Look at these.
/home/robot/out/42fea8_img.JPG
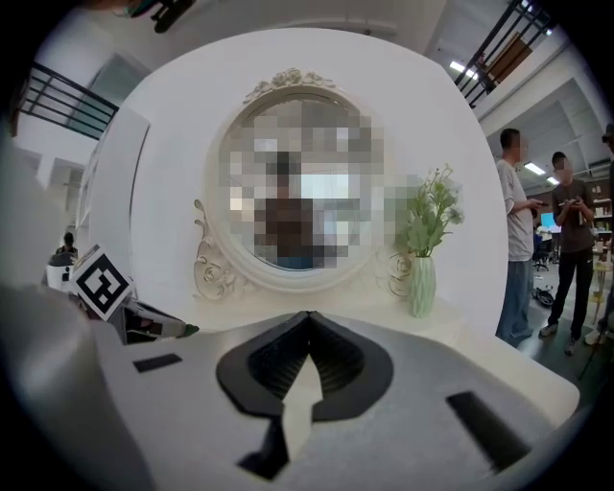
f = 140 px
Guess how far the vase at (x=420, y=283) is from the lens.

~22.9 cm

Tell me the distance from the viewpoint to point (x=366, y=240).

~32.3 cm

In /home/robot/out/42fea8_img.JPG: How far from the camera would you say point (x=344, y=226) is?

~35.6 cm

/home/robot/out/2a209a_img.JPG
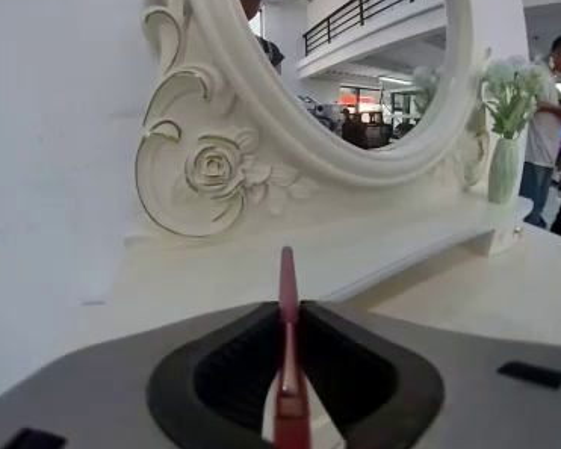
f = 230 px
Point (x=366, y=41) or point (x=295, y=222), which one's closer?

point (x=295, y=222)

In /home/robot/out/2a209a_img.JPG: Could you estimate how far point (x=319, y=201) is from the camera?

~30.1 cm

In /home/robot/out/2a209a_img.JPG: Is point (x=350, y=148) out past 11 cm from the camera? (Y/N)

Y

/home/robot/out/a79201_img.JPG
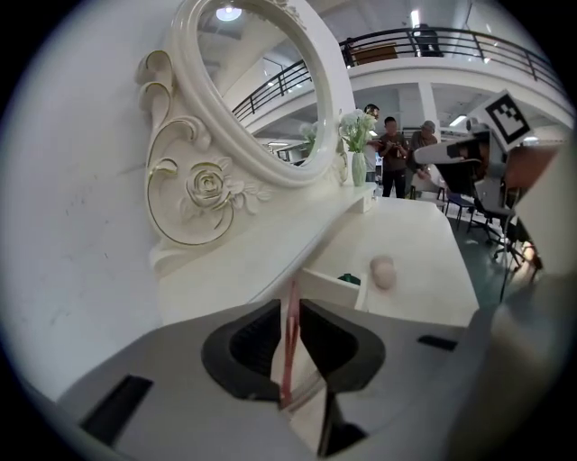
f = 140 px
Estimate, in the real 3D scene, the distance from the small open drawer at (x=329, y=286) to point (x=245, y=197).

~19.6 cm

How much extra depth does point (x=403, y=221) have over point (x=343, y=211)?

~7.7 cm

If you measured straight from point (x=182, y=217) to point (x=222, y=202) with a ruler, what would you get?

~6.0 cm

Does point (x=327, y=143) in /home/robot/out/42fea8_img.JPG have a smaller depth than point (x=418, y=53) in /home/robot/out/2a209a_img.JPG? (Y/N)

Y

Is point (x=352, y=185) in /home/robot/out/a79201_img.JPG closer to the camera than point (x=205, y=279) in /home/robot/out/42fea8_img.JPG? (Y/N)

N

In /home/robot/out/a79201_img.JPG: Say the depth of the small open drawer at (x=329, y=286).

~15.8 cm

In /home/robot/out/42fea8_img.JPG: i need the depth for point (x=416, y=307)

~23.5 cm

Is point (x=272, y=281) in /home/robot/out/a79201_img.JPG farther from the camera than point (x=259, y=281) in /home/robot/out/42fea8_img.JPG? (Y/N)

N

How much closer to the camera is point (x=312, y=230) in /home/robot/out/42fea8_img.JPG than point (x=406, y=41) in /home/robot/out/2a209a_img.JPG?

241.8 cm

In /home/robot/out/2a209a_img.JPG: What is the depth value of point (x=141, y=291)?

~21.2 cm

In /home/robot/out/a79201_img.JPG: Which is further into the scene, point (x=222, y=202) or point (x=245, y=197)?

point (x=245, y=197)

